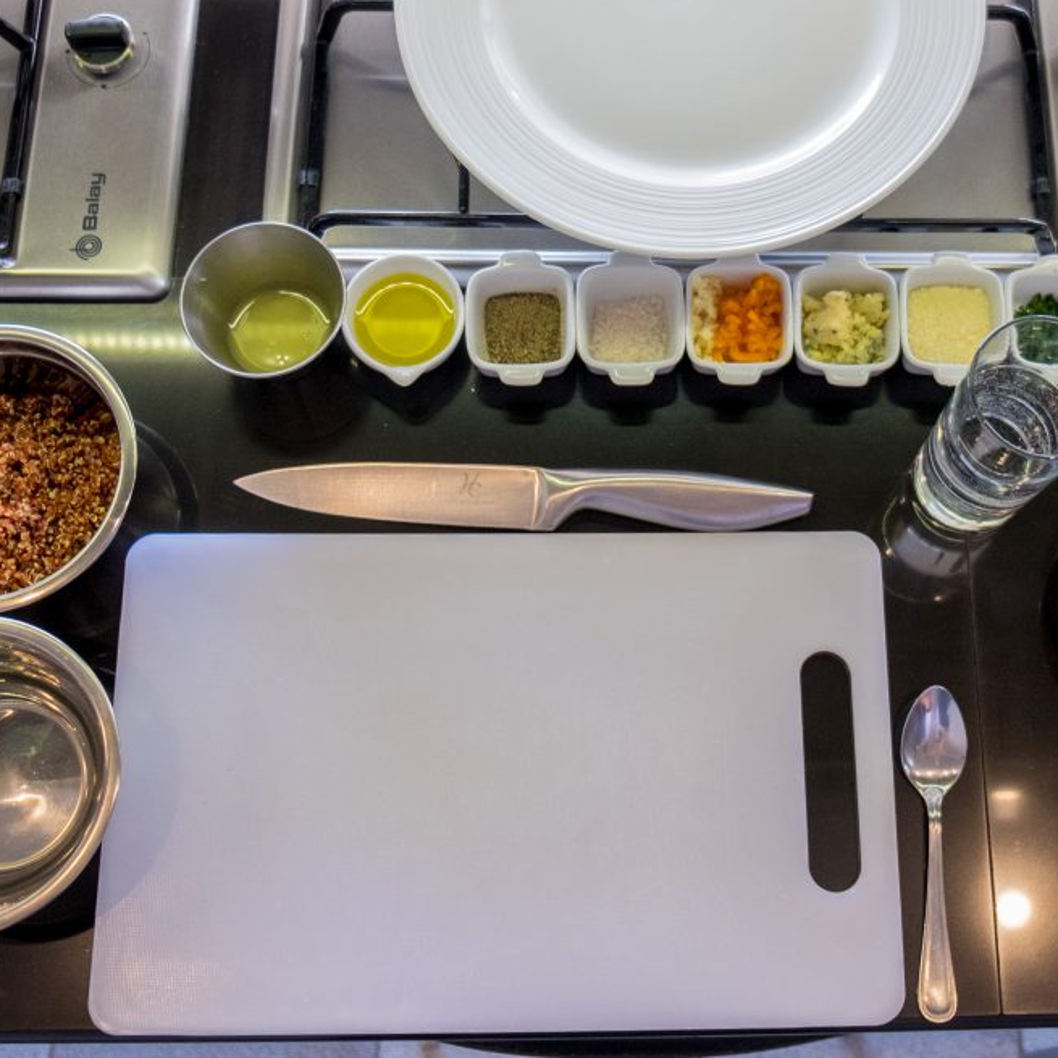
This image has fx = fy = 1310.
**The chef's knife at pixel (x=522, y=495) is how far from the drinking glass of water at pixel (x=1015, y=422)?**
Around 276 millimeters.

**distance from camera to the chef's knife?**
Around 742 millimeters.

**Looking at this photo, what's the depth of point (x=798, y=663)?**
Around 727 millimeters.

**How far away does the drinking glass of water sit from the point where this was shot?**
Around 722 millimeters.

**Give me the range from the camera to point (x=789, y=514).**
Around 748 millimeters.

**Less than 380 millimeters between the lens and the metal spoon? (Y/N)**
N.

